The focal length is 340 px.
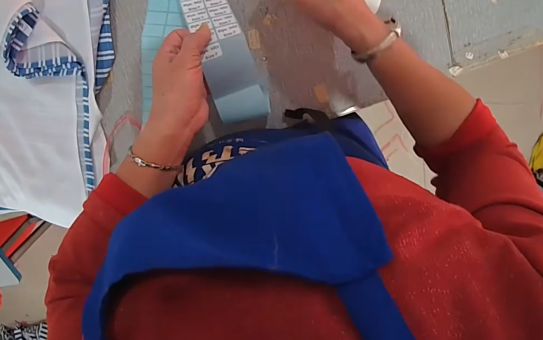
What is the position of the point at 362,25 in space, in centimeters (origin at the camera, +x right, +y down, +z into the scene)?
(8.3, -12.7, 27.7)

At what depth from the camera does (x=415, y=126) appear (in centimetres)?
33.4

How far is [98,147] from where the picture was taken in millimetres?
434

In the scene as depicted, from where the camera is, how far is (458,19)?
39.7 cm

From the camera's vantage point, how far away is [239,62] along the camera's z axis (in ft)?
1.176

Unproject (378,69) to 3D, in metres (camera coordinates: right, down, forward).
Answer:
(0.104, -0.094, 0.307)

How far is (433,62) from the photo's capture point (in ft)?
1.399

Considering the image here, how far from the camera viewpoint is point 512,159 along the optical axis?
10.54 inches

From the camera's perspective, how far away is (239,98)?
0.378m

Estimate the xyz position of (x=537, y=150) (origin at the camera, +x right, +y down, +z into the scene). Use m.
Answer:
(1.419, -0.034, 1.409)

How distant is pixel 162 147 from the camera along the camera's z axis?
0.307 m

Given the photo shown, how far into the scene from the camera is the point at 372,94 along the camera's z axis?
441 millimetres
